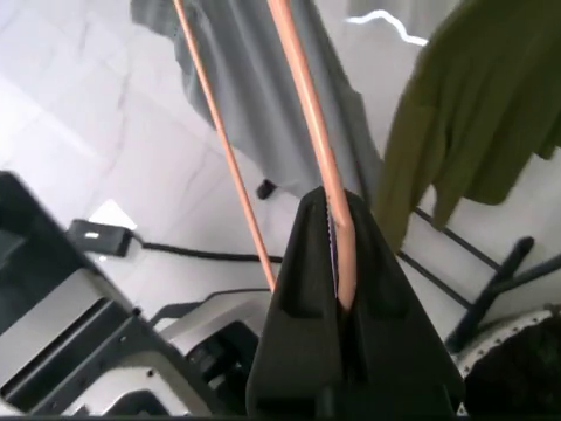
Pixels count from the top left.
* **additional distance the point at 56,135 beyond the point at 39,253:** 104 cm
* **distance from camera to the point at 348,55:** 143 cm
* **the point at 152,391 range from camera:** 39 cm
